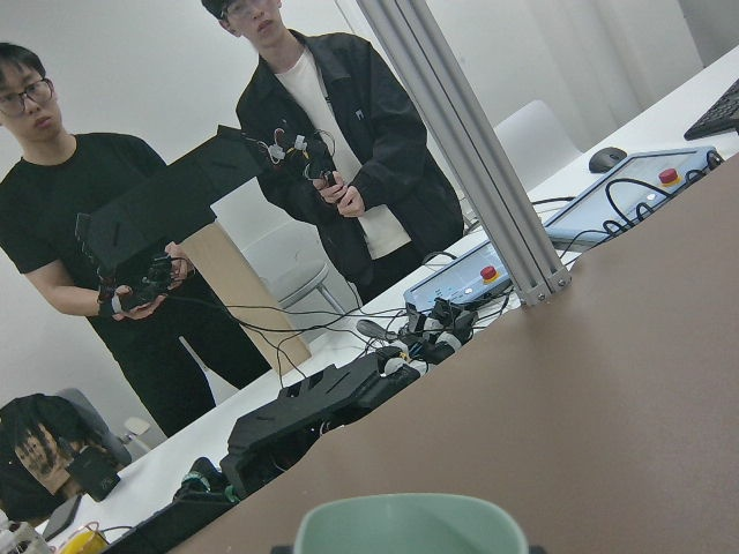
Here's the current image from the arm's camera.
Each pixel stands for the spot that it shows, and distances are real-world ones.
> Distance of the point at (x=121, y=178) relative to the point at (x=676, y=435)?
1.53 m
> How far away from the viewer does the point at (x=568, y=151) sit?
2.31 m
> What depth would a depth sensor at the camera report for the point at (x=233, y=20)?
1.33 m
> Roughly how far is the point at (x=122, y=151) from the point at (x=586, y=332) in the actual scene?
1.44 m
